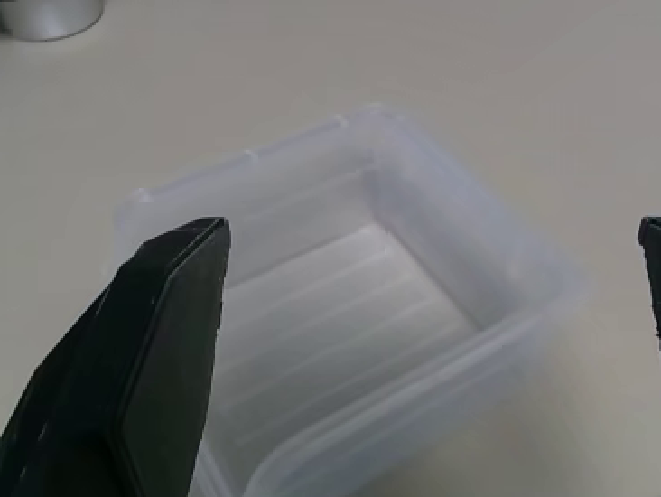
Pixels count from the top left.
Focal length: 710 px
**Which is nearer to the camera, would you say: point 29,474 or point 152,181?**
Point 29,474

**How far does the camera sit from point 18,476? Answer in centimetres. Round it.**
7 cm

**From where the camera stands, is point 376,167 or point 156,402 closer?**
Point 156,402

**Could you estimate how far point 145,447 is from the camera? Answer in centimetres. Round it.**
9 cm

